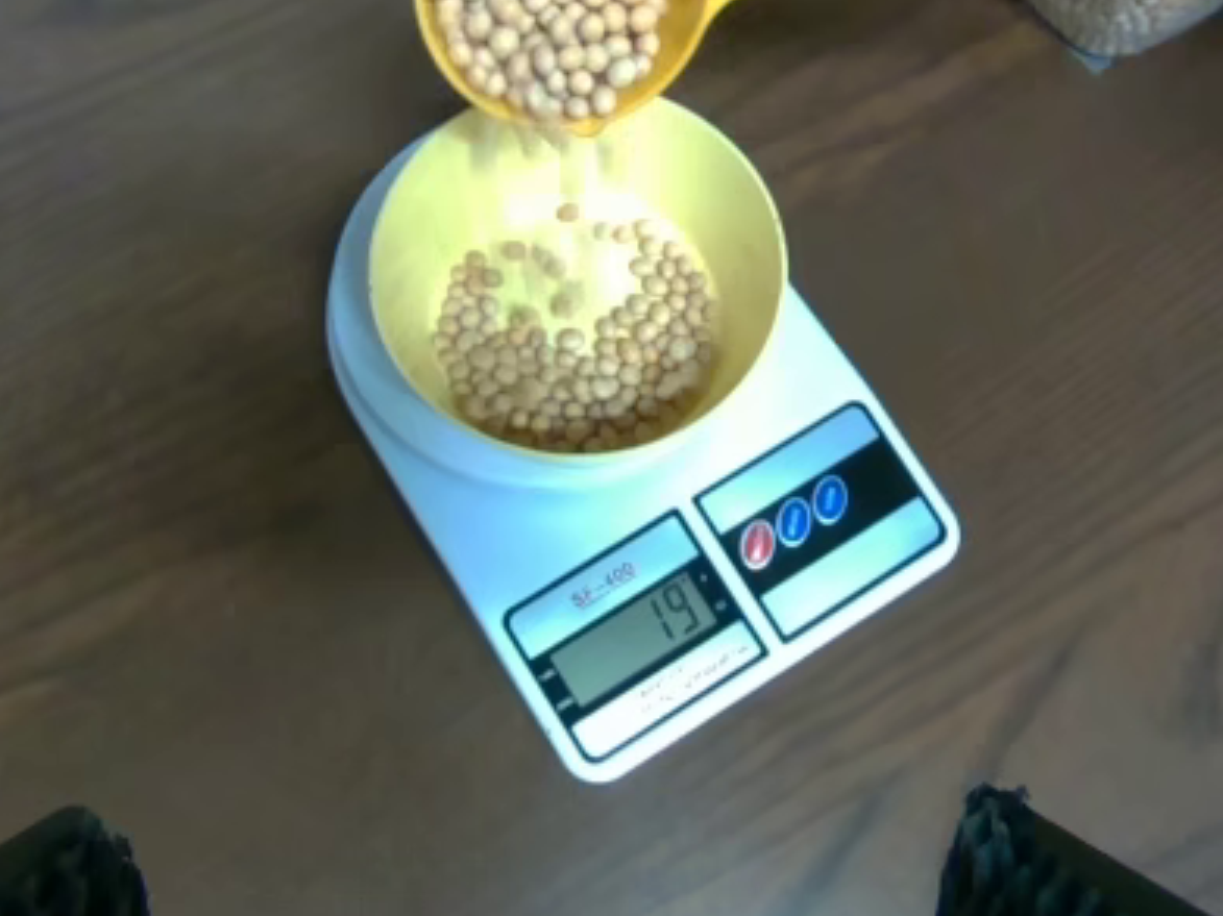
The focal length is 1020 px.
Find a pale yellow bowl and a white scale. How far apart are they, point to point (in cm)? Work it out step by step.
Pale yellow bowl: at (483, 189), depth ≈ 32.2 cm
White scale: at (664, 573), depth ≈ 32.7 cm
Gap across the image ≈ 13.5 cm
Depth gap = 32.7 − 32.2 = 0.5 cm
Distance = √(gap across the image² + depth gap²) = √(13.5² + 0.5²) = 13.5 cm
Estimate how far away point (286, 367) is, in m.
0.37
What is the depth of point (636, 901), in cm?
31.7
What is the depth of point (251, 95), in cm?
40.5
